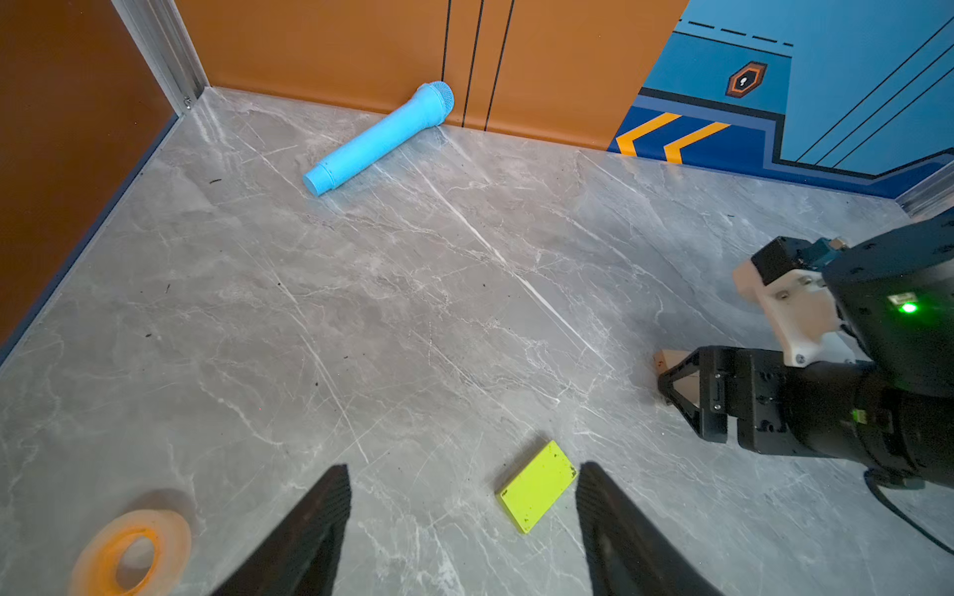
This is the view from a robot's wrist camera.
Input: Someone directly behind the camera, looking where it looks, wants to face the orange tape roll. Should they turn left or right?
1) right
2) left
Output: 2) left
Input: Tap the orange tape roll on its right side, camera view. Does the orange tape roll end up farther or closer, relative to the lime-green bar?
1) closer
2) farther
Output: 2) farther
